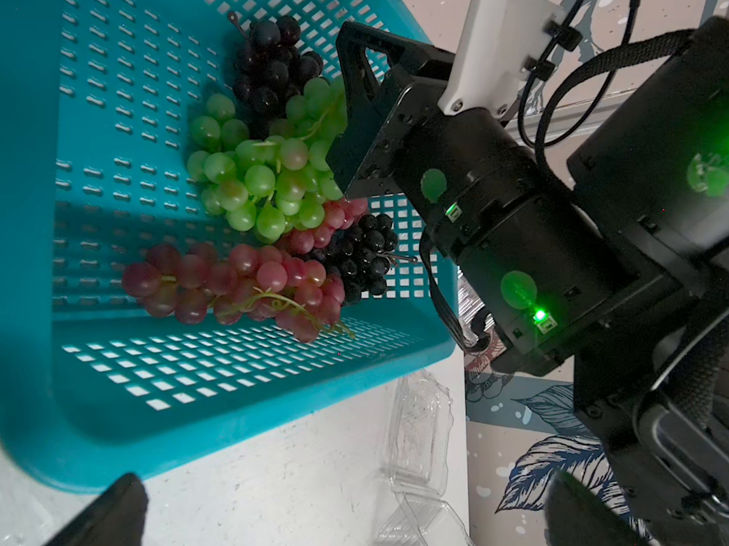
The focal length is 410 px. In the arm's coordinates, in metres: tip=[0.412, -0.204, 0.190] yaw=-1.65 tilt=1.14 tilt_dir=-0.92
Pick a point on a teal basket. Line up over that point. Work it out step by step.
Teal basket: at (117, 391)
Spot straight below the gripper: (166, 450)
Offset right in the picture ≈ 0.000 m
Offset up in the picture ≈ 0.015 m
Picture right, in the arm's axes = (cos(yaw), sin(yaw)) = (cos(-1.65), sin(-1.65)) = (-0.079, -0.997)
Picture up, in the arm's axes = (-sin(yaw), cos(yaw)) = (0.997, -0.079)
Move = offset right × picture right + offset up × picture up = 0.000 × (-0.079, -0.997) + 0.015 × (0.997, -0.079) = (0.015, -0.001) m
Target = tip + move = (0.412, -0.204) + (0.015, -0.001) = (0.427, -0.205) m
Length of the move = √(0.015² + (-0.001)²) = 0.015 m
Lined up already (within 0.02 m)? 0.015 < 0.02, so yes
